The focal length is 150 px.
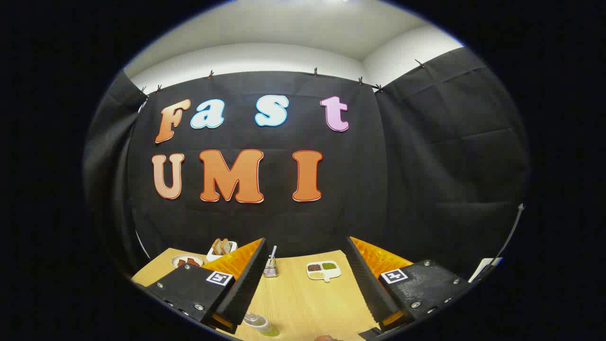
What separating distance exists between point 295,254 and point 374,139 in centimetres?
96.5

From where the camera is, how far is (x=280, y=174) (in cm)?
79.6

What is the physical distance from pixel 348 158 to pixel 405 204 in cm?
48.1

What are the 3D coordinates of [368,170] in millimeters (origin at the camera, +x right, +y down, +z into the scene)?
(375, -46, 911)

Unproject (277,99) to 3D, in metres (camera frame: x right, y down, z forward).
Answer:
(-0.187, -0.549, 0.835)

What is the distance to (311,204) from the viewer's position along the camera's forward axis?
81.5 centimetres

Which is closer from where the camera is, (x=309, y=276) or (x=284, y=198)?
(x=309, y=276)

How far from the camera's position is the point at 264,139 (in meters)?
0.795

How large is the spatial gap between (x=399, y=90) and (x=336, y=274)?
53.94 inches

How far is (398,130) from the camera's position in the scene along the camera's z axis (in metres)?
0.864

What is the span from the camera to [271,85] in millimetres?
830

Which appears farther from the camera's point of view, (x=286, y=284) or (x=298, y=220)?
(x=298, y=220)

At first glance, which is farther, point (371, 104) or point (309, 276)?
point (371, 104)

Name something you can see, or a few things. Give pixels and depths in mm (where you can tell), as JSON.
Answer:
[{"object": "small metal rack", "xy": [271, 269], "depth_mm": 577}, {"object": "bottle", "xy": [259, 324]}, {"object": "plate", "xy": [184, 258]}, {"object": "divided dish", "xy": [323, 271], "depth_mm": 598}]

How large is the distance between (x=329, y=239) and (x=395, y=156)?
729 mm

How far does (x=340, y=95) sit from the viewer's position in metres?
0.934

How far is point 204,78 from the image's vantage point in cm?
72.5

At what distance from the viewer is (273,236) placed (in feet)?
2.500
